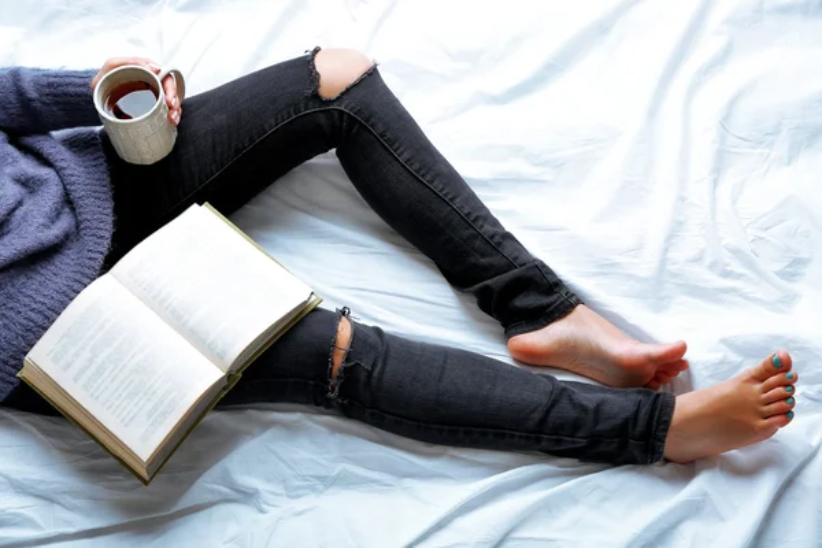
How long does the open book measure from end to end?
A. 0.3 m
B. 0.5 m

A

